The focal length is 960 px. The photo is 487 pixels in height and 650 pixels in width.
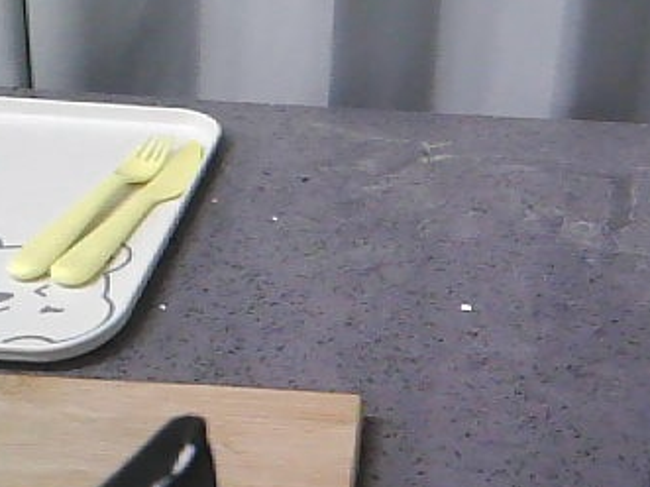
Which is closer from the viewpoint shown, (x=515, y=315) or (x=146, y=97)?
(x=515, y=315)

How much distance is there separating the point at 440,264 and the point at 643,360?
0.412 ft

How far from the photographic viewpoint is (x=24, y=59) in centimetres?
74.1

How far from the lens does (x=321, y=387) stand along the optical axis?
44.6 centimetres

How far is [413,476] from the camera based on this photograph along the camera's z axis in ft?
1.30

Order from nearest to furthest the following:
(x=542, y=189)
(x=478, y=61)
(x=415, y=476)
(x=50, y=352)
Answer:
(x=415, y=476)
(x=50, y=352)
(x=542, y=189)
(x=478, y=61)

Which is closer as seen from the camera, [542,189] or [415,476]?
[415,476]

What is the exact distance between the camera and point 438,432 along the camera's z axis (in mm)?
419

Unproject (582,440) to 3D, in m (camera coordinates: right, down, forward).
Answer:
(0.111, 0.085, 0.412)

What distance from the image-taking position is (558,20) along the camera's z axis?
26.50 inches

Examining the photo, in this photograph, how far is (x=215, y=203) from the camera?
59.1 centimetres

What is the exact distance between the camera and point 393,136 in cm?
67.6

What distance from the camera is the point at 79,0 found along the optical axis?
2.343 feet

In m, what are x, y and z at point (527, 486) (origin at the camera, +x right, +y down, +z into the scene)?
(0.082, 0.099, 0.391)

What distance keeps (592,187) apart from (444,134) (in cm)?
11.9

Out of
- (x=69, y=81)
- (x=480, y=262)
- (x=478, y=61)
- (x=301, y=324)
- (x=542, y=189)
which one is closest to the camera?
(x=301, y=324)

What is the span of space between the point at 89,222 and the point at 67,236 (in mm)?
17

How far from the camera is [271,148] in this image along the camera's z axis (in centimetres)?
65.8

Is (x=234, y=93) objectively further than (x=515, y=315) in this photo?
Yes

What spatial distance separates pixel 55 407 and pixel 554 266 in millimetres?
271

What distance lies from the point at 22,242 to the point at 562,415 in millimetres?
304

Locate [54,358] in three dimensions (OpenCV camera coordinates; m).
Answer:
(-0.121, 0.052, 0.457)

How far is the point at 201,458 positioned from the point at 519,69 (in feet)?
2.07
